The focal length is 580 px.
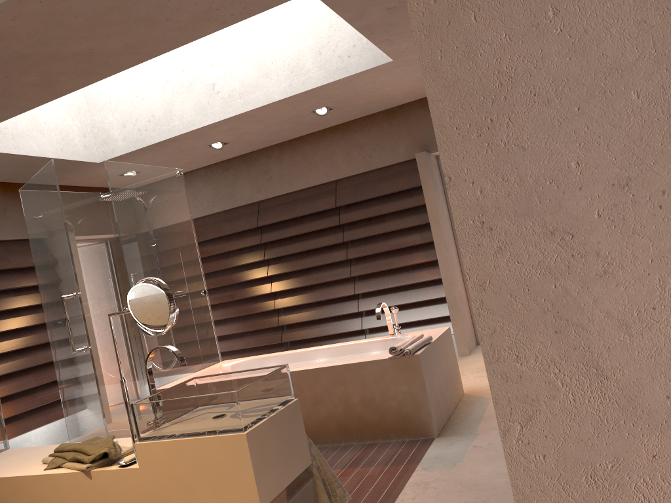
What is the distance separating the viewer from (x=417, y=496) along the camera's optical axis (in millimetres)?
2653

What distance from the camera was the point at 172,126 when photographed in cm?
508

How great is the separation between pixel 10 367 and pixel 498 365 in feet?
17.9

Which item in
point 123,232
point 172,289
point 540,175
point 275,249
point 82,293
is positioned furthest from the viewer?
point 275,249

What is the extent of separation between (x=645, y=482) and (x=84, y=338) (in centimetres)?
373

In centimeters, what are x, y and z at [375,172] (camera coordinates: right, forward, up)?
(42, 611, 83)

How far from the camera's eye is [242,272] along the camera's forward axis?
6.70 m

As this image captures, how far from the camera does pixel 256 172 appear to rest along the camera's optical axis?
6.58m

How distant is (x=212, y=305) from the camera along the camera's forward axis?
22.8 ft

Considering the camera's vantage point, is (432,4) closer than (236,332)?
Yes

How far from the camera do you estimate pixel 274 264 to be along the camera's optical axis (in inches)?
258

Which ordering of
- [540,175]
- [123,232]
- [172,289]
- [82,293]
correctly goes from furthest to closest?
[82,293] → [172,289] → [123,232] → [540,175]

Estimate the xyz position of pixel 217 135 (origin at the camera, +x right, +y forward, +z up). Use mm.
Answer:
(-1085, 5362, 1067)

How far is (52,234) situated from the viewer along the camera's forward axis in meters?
4.12

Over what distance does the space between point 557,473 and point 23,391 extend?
18.5ft

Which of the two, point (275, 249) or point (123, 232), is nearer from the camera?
point (123, 232)

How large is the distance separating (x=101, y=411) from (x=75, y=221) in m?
1.87

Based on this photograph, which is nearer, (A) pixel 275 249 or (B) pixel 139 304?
(B) pixel 139 304

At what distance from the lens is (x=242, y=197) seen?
6.67 meters

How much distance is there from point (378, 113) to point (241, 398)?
15.4 ft

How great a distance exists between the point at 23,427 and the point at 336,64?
4.25 m

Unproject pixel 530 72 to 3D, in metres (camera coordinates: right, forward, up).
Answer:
(0.32, 0.94, 0.29)

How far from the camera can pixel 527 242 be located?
0.96 m
